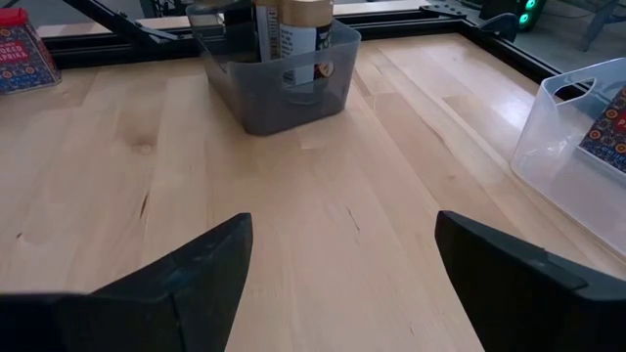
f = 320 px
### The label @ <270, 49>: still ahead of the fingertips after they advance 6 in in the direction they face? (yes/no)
yes

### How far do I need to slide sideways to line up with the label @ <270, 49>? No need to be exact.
left by 2 in

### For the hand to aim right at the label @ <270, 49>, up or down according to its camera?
up

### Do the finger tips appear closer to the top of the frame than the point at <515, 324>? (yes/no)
yes

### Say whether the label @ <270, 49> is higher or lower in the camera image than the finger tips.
higher

